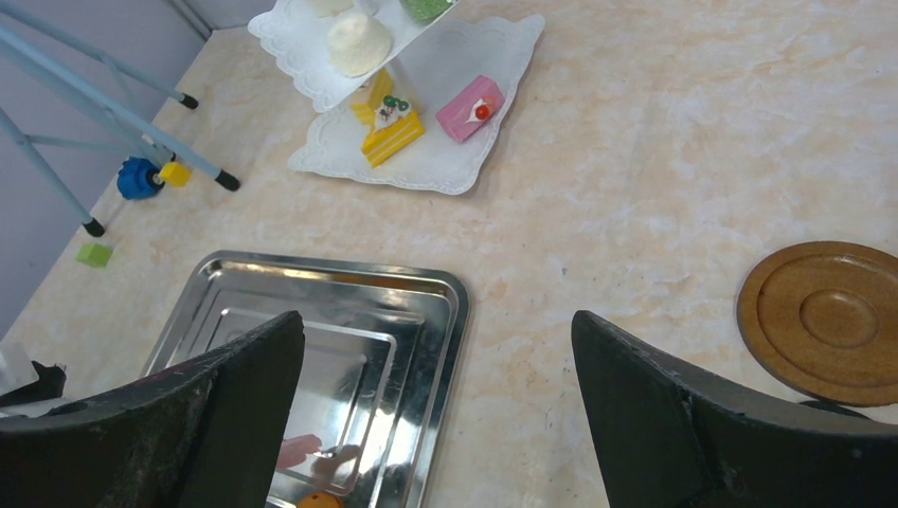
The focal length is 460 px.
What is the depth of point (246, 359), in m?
0.104
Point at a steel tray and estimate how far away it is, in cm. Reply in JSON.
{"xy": [384, 312], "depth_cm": 42.2}
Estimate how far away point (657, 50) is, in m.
0.457
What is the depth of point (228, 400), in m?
0.095
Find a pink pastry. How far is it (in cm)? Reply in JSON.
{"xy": [476, 105], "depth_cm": 45.8}
